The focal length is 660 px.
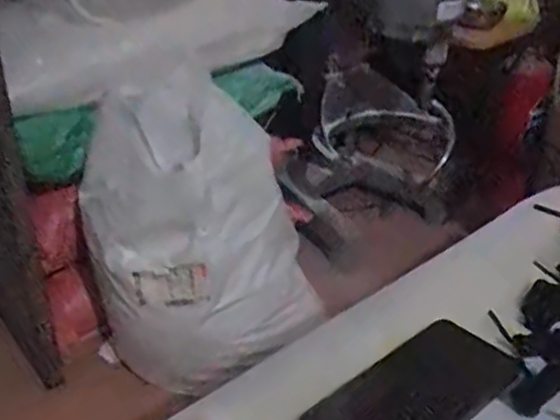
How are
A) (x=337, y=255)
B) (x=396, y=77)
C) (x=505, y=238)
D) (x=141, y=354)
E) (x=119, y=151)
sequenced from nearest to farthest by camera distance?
1. (x=505, y=238)
2. (x=119, y=151)
3. (x=141, y=354)
4. (x=337, y=255)
5. (x=396, y=77)

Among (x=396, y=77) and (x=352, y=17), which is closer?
(x=352, y=17)

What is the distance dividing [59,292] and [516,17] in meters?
1.169

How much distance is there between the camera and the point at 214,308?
104.9 cm

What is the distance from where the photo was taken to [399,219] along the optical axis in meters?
1.587

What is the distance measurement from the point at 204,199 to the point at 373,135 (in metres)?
0.765

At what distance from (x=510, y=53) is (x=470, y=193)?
1.160 feet

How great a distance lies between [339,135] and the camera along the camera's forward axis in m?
1.585

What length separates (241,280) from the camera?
102.4cm

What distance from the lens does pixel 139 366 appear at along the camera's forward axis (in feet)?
3.748

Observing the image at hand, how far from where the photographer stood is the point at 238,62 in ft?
4.060

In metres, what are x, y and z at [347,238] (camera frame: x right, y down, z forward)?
(0.157, 0.067, 1.530)

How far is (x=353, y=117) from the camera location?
1.594 metres

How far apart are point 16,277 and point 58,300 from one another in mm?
121

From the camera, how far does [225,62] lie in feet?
3.964

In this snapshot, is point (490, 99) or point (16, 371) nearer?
point (16, 371)

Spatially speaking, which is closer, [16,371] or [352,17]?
[16,371]

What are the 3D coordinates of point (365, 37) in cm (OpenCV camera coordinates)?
(20.0, -40.4, 154.1)

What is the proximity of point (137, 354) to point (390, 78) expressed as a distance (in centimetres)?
93.3

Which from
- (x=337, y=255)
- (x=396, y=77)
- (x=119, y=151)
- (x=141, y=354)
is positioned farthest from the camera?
(x=396, y=77)

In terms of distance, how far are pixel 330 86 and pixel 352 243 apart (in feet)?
1.184

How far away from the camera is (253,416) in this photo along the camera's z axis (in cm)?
44.5

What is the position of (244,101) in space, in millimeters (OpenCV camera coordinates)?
(-65, -203, 1236)
